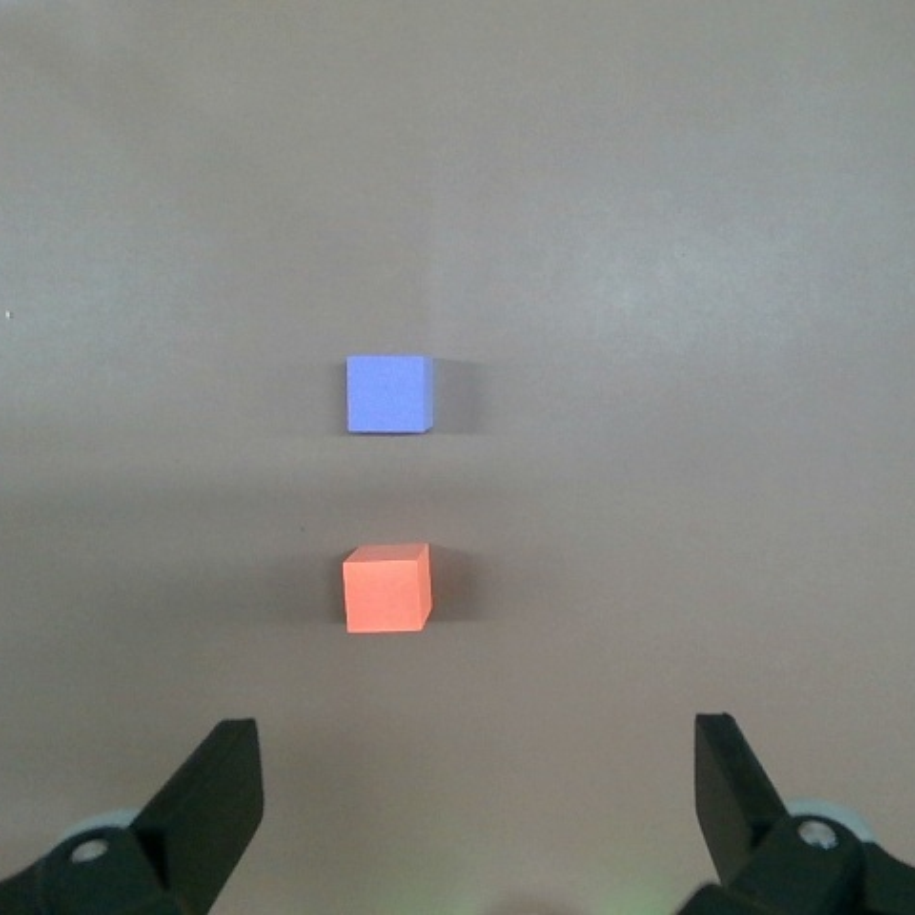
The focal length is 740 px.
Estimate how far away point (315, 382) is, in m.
0.644
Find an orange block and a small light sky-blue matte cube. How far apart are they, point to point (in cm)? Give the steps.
Orange block: at (389, 591), depth ≈ 60.7 cm
Small light sky-blue matte cube: at (389, 386), depth ≈ 58.2 cm
Difference in the image plane ≈ 16.7 cm
Depth difference = 60.7 - 58.2 = 2.5 cm
Distance = √(difference in the image plane² + depth difference²) = √(16.7² + 2.5²) = 16.9 cm
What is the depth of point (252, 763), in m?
0.155
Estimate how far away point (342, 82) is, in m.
0.609
